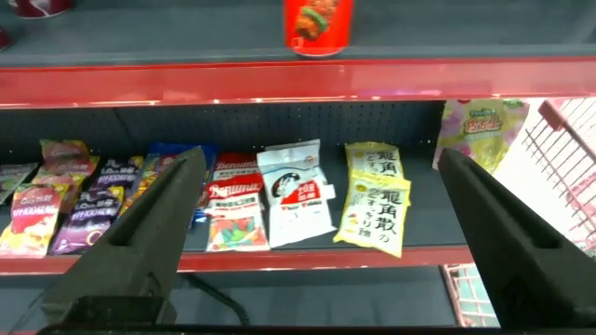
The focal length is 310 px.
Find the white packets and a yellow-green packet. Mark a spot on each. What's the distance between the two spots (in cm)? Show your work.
White packets: pixel (297, 194), depth ≈ 66.1 cm
Yellow-green packet: pixel (378, 197), depth ≈ 67.1 cm
Difference in the image plane ≈ 17.6 cm
Depth difference = 67.1 − 66.1 = 1.0 cm
Straight-line distance = √(difference in the image plane² + depth difference²) = √(17.6² + 1.0²) = 17.6 cm
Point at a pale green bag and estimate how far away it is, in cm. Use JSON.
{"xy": [480, 130], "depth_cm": 66.9}
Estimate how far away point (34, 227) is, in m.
0.652
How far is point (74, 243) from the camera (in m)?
0.629
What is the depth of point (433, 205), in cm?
68.6
